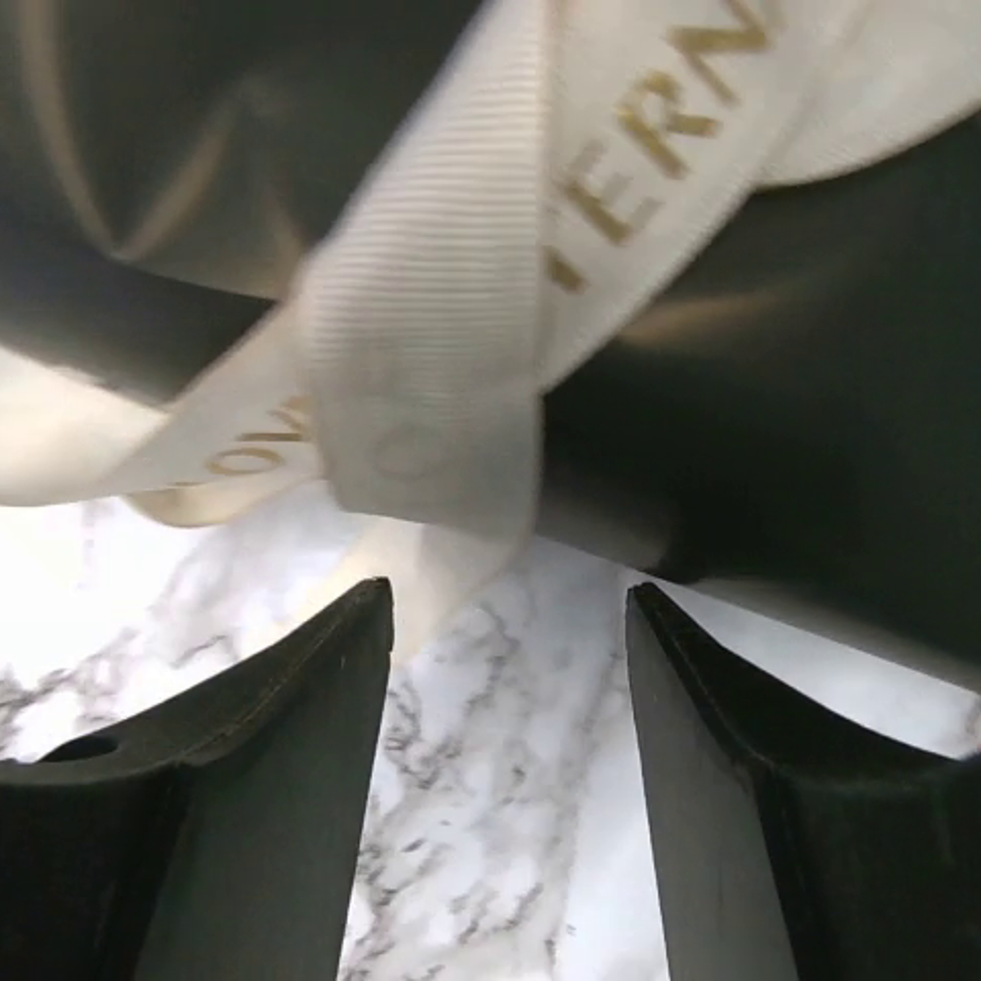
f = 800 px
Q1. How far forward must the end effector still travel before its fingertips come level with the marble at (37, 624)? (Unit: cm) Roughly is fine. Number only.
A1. 2

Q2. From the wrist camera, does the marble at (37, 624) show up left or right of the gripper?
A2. left

